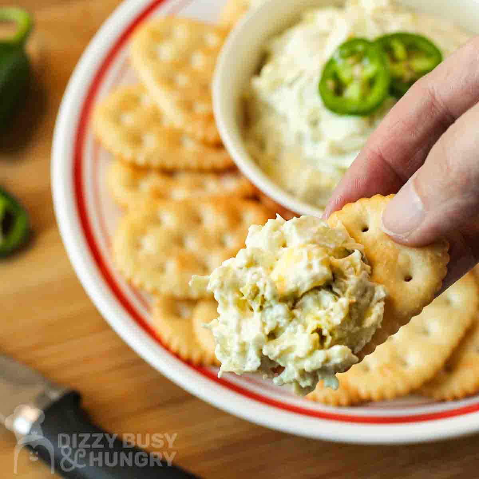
* **the cracker with dip at 317,294 distance from viewpoint:** 9.2 inches
* **the cracker at 393,265 distance from viewpoint:** 9.6 inches
* **the point at 456,0 distance from viewpoint:** 14.1 inches
